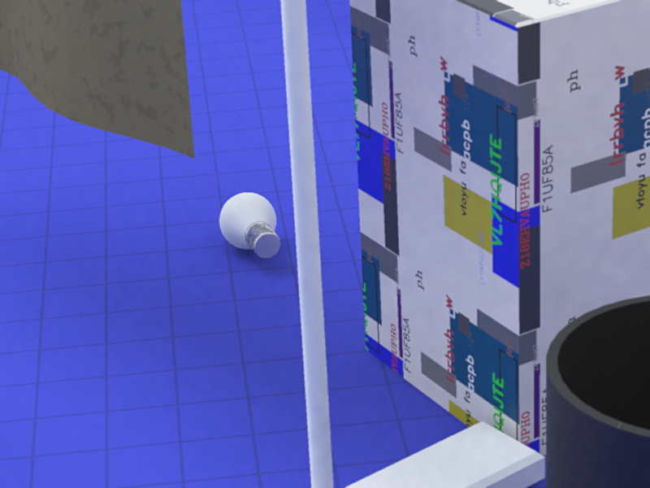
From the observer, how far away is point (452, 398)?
647 mm

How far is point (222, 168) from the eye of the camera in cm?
85.8

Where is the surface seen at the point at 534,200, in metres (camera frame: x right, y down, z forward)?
(0.066, -0.014, 0.580)

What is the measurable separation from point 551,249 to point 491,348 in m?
0.044

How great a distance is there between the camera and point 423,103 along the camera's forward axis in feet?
2.005

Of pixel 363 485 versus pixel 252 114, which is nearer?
pixel 363 485

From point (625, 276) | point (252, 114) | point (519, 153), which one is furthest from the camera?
point (252, 114)

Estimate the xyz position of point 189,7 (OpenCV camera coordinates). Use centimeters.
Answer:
(-7.8, -13.7, 107.2)

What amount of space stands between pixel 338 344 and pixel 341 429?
61mm

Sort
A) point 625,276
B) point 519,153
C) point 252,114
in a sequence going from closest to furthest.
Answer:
1. point 519,153
2. point 625,276
3. point 252,114

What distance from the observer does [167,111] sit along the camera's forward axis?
558 millimetres

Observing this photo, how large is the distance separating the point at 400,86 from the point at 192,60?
15.16 inches

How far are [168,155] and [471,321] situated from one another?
0.290 meters

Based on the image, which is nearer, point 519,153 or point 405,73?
point 519,153

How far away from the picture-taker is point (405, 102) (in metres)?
0.621

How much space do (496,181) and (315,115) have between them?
13.18 inches

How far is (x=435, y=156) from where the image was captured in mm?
614

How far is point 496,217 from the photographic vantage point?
59.0 cm

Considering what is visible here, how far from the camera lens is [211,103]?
3.062ft

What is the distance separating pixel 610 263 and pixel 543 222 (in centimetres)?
3.6

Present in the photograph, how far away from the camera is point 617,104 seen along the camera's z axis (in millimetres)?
584

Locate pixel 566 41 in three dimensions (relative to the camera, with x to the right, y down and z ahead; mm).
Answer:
(74, -62, 564)
